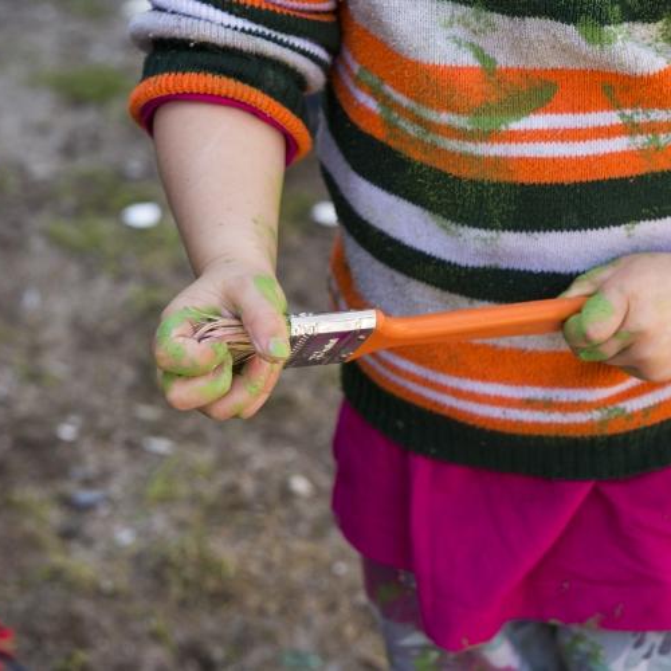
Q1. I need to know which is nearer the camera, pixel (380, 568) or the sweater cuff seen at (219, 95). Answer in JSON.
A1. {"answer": "sweater cuff seen at (219, 95)"}

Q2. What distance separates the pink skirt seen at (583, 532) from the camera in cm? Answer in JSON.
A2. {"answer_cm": 104.2}

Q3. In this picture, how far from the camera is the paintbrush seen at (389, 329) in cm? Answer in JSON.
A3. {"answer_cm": 91.5}

